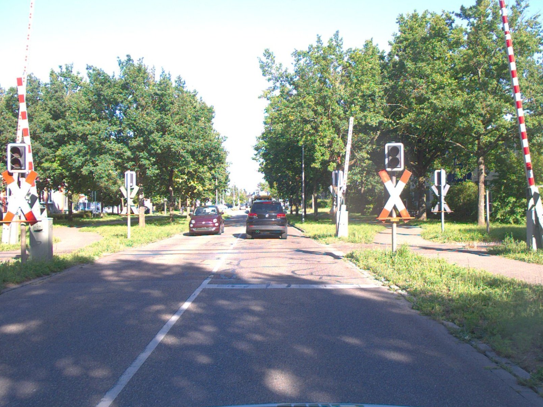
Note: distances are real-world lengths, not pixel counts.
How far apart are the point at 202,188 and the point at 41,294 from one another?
47674mm

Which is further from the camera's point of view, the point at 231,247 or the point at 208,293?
the point at 231,247

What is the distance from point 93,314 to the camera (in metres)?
7.71

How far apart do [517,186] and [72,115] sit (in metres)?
28.5

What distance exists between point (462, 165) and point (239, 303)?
130 ft

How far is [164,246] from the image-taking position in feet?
68.3

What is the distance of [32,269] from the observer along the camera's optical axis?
12178mm

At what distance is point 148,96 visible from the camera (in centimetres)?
3202

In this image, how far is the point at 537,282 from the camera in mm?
9388

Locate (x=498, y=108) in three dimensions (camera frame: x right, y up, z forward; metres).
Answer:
(12.14, 4.85, 28.87)

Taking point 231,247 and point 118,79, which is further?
point 118,79

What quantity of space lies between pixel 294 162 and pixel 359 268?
35.1m

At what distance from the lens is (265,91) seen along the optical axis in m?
35.7

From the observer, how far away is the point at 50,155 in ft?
116

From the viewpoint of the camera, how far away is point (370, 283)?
1032 cm

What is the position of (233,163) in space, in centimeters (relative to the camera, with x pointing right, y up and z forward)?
(-435, 447, 6383)

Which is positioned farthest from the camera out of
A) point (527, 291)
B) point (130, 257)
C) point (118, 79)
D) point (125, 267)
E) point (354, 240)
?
point (118, 79)

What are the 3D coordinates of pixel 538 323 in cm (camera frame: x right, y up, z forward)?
(295, -126, 596)

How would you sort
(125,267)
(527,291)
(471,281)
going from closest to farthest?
(527,291) < (471,281) < (125,267)

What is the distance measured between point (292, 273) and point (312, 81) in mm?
20368

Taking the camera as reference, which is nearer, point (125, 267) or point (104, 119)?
point (125, 267)

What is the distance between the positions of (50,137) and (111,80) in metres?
6.95

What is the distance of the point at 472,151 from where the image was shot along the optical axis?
37.0m
